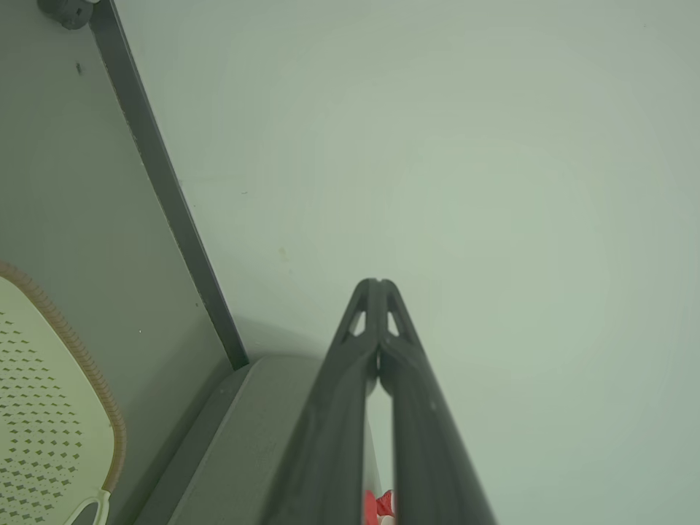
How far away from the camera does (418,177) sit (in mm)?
595

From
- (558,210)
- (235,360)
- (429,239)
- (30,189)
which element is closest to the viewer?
(30,189)

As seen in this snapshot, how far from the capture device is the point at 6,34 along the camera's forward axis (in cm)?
45.2

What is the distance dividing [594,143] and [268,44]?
0.509 metres

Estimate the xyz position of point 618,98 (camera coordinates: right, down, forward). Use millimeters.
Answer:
(373, -229, 461)

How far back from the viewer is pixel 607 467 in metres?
0.804

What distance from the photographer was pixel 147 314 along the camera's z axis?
0.672 m

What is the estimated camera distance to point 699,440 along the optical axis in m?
0.698

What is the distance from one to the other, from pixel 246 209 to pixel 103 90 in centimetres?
29.3

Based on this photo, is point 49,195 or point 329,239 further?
point 329,239

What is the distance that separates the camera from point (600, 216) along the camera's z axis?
0.539 meters

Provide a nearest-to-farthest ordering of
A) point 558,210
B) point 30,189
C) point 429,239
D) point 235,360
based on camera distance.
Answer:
point 30,189
point 558,210
point 429,239
point 235,360

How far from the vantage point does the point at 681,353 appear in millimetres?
610

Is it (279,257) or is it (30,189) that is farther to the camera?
(279,257)

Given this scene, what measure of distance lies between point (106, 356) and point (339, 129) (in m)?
0.531

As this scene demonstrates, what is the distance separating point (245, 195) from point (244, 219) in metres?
0.052

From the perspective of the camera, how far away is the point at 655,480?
79.0 centimetres

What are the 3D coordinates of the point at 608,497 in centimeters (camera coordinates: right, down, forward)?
(71.2, 64.9, 86.2)

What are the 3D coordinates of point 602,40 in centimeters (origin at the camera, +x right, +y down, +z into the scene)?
(33.1, -29.3, 43.6)

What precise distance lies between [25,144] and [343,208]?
1.499 feet

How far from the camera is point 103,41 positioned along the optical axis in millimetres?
585

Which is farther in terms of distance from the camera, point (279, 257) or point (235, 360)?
point (235, 360)

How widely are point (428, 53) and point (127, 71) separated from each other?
1.614ft
